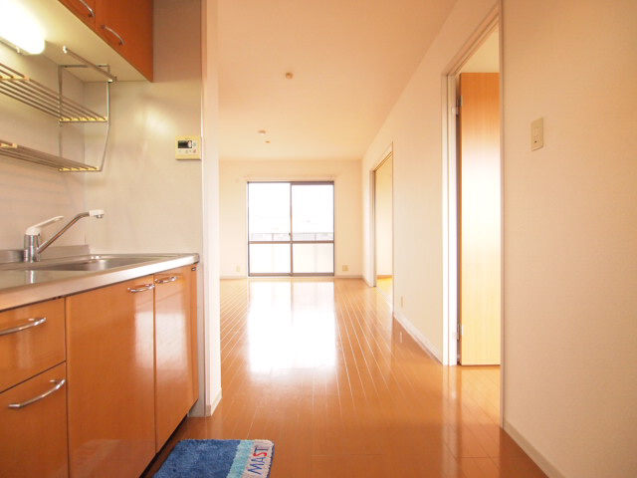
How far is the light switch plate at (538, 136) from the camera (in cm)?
129.8
